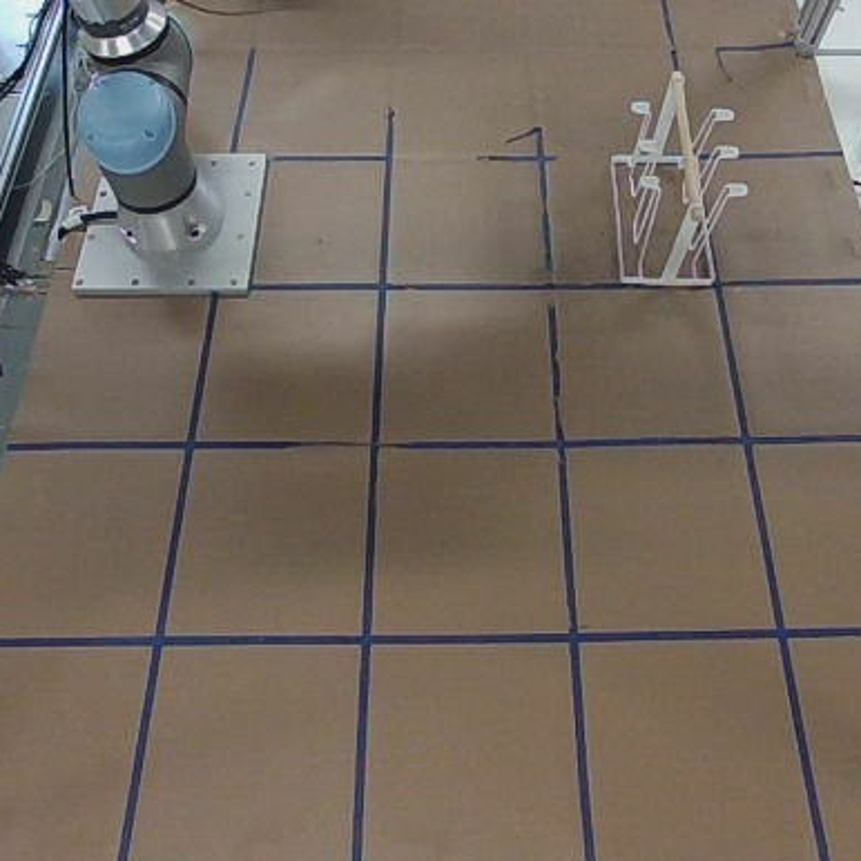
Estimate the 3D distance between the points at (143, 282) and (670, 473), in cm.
77.7
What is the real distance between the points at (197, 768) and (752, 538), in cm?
68.6
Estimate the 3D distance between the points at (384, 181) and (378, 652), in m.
0.69
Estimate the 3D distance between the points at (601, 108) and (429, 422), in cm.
61.9
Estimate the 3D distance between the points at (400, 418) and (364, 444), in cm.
5.9
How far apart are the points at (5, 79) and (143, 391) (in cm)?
166.4
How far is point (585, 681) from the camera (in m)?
0.92
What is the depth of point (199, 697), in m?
0.92
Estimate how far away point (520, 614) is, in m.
0.96
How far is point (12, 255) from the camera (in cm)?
218.0
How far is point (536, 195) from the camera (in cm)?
126.0
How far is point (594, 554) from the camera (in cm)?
99.3
